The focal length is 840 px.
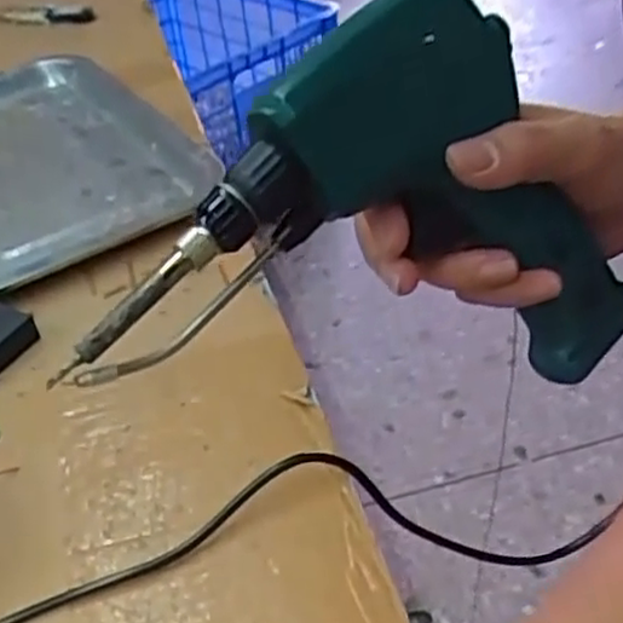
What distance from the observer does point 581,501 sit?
4.359 ft

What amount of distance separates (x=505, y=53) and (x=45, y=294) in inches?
12.13

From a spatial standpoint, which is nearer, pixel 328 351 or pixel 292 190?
pixel 292 190

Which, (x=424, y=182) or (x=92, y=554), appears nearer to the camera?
(x=424, y=182)

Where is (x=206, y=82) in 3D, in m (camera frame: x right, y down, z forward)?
(-0.227, -0.485, 1.825)

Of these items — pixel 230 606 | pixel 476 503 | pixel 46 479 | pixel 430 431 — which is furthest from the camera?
pixel 430 431

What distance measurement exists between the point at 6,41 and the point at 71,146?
35.1 cm

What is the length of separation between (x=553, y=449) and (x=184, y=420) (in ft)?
3.594

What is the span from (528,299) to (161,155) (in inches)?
14.81

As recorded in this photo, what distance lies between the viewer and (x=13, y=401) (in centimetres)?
43.9

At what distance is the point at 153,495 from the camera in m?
0.383

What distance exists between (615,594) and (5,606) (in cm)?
24.3

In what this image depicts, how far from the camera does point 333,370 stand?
5.396ft

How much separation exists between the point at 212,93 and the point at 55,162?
131.2 cm

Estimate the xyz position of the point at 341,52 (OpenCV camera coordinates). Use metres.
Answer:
(0.009, -0.080, 0.270)

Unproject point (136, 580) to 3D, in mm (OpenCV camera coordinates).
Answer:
(-75, 114, 345)

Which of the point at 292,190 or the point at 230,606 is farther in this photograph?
the point at 230,606

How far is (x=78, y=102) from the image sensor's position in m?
0.715

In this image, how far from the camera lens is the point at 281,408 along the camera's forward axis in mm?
417

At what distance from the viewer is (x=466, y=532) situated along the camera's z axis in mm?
1317

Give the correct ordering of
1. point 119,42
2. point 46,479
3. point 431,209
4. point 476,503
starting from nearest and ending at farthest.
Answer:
point 431,209 → point 46,479 → point 119,42 → point 476,503

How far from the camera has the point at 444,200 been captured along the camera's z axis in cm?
30.1

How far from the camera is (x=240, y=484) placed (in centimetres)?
38.6
